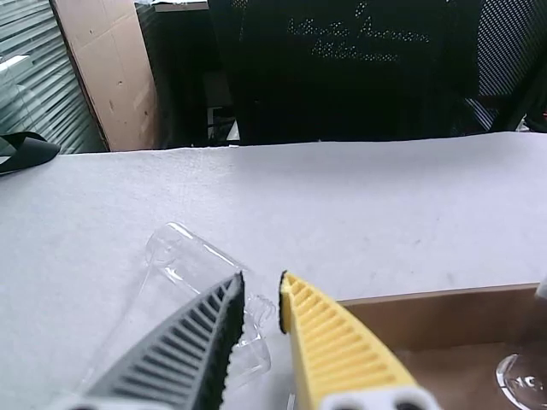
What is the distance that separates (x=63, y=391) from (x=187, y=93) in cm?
136.3

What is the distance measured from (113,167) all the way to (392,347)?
0.347 m

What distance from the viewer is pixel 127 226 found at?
35.6cm

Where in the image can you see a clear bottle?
(184, 264)

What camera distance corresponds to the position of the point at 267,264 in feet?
1.022

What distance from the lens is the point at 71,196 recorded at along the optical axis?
0.397 meters

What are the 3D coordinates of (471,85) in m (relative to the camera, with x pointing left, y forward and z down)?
(-0.261, 0.513, -0.159)

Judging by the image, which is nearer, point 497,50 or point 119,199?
point 119,199

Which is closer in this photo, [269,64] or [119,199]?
[119,199]

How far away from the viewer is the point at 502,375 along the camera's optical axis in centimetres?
22.9

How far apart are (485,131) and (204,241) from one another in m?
0.460

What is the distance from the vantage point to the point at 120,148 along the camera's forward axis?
3.083 feet

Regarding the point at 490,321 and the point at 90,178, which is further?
the point at 90,178

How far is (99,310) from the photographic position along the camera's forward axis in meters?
0.282

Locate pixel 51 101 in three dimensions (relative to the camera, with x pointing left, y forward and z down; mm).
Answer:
(503, 873, -236)

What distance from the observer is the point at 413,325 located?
233 millimetres

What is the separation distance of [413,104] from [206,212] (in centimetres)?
33.6

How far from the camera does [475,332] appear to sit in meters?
0.239
